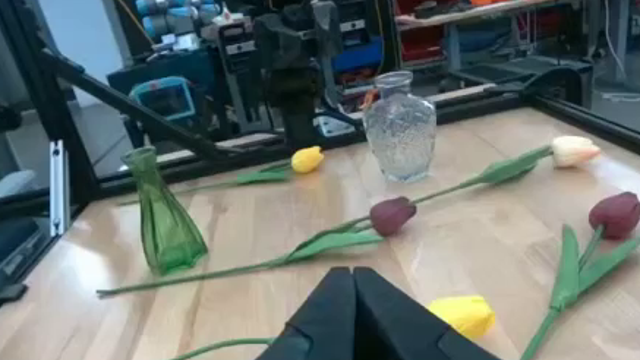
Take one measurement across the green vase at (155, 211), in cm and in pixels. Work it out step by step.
Actual size ~ 13.0 cm
Edge pixels: (126, 154), (183, 266)
Size in pixels = sqrt((183 - 126)**2 + (266 - 154)**2) = 126 px
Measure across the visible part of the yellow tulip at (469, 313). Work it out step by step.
Actual size ~ 3.2 cm
Edge pixels: (448, 297), (488, 328)
Size in pixels = sqrt((488 - 448)**2 + (328 - 297)**2) = 51 px
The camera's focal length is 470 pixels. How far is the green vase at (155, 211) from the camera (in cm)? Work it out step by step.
Distance = focal length * actual size / size in pixels = 470 * 13.0 / 126 = 48.5 cm
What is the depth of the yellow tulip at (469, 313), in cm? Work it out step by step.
Distance = focal length * actual size / size in pixels = 470 * 3.2 / 51 = 29.5 cm
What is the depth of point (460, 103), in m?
0.787
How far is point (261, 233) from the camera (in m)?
0.541
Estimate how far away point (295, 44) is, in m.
0.532
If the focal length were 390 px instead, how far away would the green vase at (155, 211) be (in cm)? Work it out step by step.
Distance = focal length * actual size / size in pixels = 390 * 13.0 / 126 = 40.2 cm
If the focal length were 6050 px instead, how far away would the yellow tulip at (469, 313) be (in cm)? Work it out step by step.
Distance = focal length * actual size / size in pixels = 6050 * 3.2 / 51 = 379.6 cm
